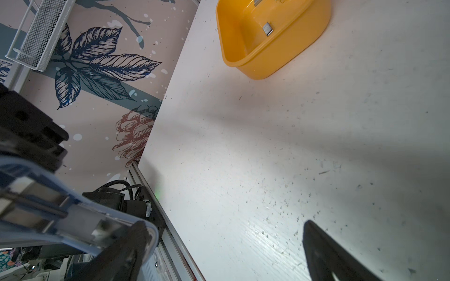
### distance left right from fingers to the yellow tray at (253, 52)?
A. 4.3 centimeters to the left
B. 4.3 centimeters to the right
B.

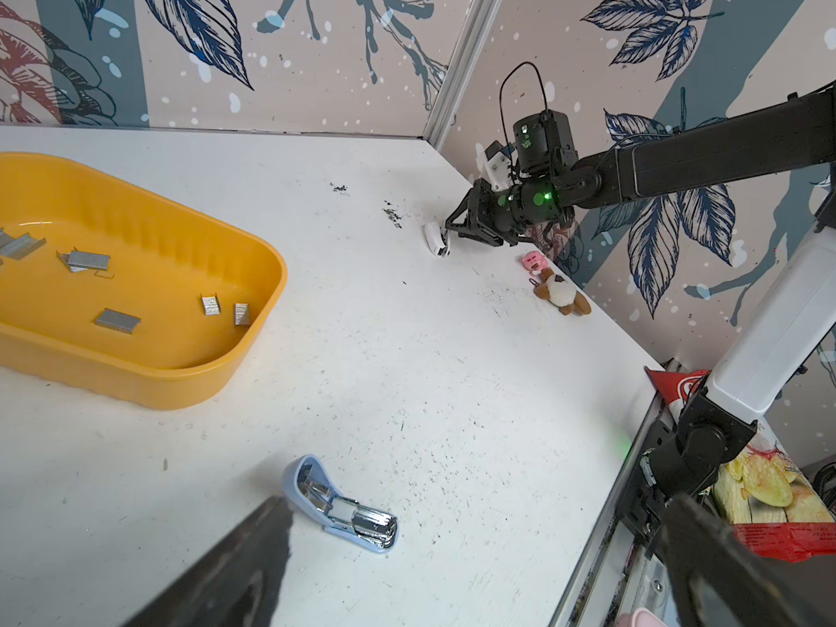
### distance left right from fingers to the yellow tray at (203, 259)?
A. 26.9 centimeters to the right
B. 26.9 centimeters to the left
B.

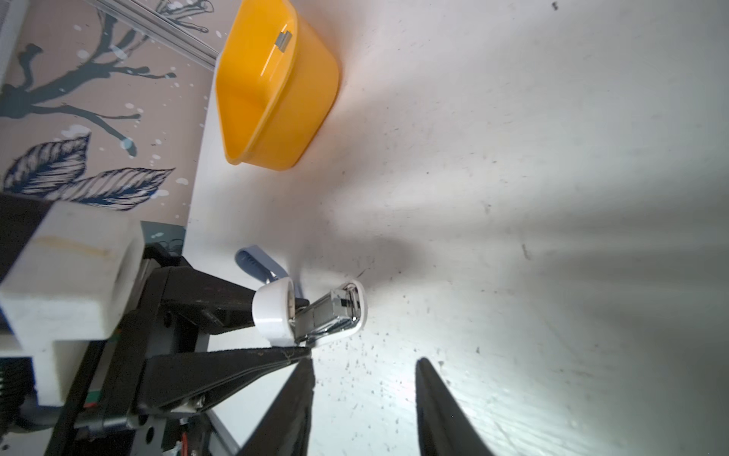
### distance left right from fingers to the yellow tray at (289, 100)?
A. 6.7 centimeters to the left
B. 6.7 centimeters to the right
A.

